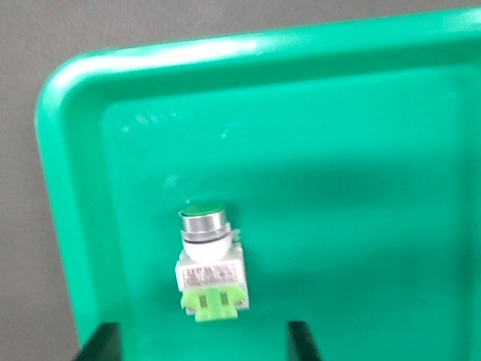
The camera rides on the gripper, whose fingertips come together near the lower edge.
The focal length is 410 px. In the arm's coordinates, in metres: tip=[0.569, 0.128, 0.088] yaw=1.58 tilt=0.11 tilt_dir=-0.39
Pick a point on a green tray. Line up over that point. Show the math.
Green tray: pixel (378, 152)
Where the gripper would land: (215, 294)
Gap right in the image ≈ 0.094 m
Gap up in the image ≈ 0.076 m
Image right, in the arm's axes = (cos(yaw), sin(yaw)) = (cos(1.58), sin(1.58)) = (-0.009, 1.000)
Image up, in the arm's axes = (-sin(yaw), cos(yaw)) = (-1.000, -0.009)
Move = gap right × image right + gap up × image up = 0.094 × (-0.009, 1.000) + 0.076 × (-1.000, -0.009) = (-0.077, 0.093) m
Target = tip + move = (0.569, 0.128) + (-0.077, 0.093) = (0.492, 0.221) m
Length of the move = √((-0.077)² + 0.093²) = 0.121 m
Lined up before moving (within 0.02 m)? 0.121 ≥ 0.02, so no
